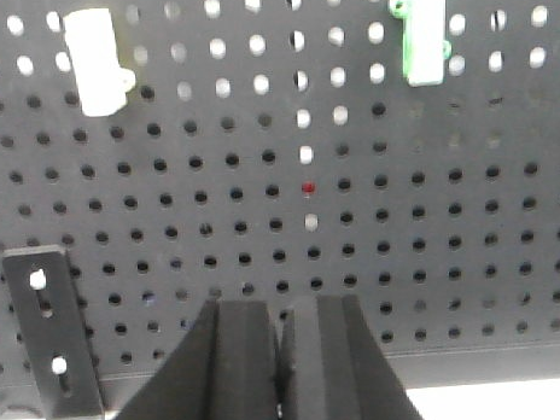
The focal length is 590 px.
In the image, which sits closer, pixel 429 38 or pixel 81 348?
pixel 429 38

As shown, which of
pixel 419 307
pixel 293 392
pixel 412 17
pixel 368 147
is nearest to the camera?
pixel 293 392

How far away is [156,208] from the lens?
0.268 meters

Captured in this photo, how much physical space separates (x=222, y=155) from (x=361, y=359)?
0.177 m

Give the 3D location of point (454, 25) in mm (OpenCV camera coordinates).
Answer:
(71, -75, 239)

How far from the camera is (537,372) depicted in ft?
0.985

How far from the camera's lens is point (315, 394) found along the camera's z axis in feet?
0.271

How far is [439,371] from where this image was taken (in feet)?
0.985

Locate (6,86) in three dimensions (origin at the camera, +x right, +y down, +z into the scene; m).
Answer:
(-0.114, -0.052, 0.248)

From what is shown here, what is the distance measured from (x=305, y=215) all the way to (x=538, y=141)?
0.348ft

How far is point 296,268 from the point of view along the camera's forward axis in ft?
0.915

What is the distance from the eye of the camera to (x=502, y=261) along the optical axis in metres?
0.278

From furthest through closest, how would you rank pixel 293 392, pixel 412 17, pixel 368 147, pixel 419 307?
pixel 419 307 > pixel 368 147 > pixel 412 17 > pixel 293 392

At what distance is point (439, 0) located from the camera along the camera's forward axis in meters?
0.221

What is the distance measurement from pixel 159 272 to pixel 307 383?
0.204 m

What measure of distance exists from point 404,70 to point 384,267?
0.303 ft

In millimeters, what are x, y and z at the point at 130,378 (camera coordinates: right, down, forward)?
(-74, 84, 302)

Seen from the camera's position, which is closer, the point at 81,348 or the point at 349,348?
the point at 349,348

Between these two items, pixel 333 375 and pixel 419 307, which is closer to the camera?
pixel 333 375

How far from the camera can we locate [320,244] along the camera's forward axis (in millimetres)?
274

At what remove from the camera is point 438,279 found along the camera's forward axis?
0.924 ft

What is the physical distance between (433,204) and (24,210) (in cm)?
18.5

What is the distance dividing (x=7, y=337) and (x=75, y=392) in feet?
0.140
